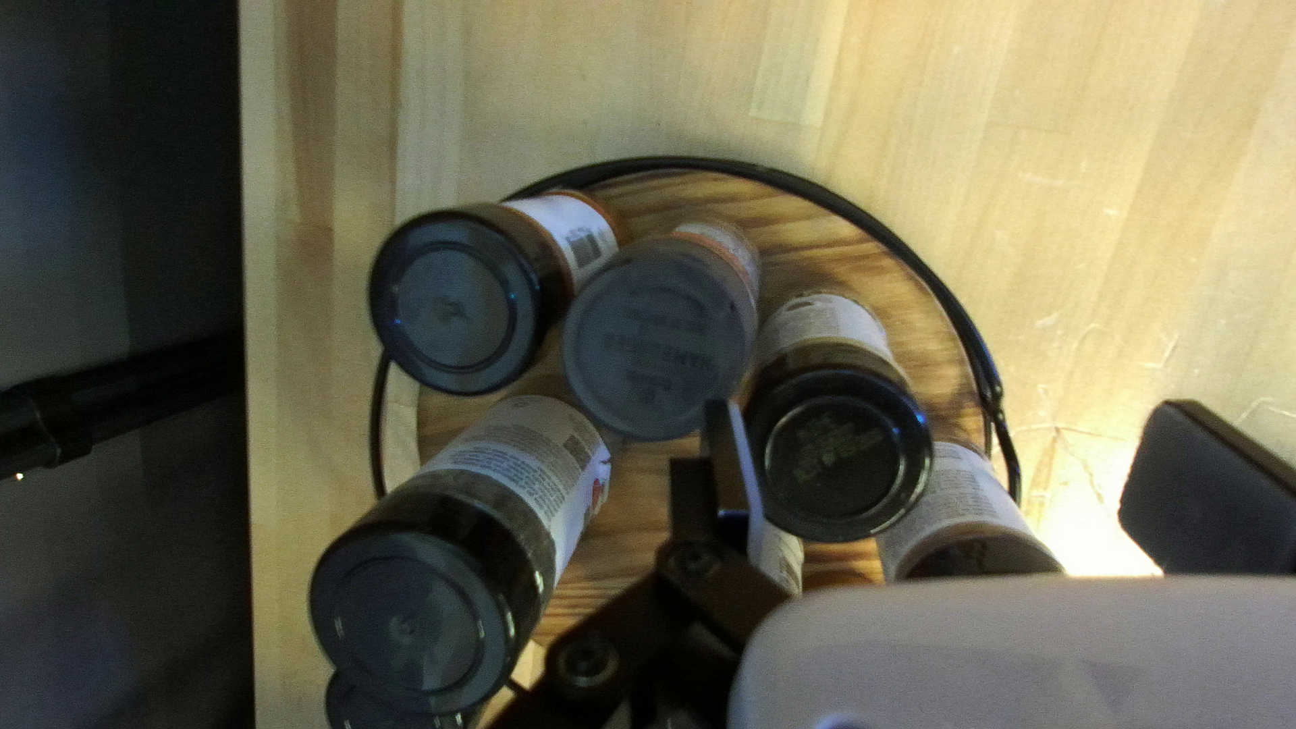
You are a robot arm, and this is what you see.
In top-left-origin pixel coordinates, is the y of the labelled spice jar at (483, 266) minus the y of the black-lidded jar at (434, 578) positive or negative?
Negative.
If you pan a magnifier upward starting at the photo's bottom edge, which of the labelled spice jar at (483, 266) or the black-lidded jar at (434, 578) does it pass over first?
The black-lidded jar.
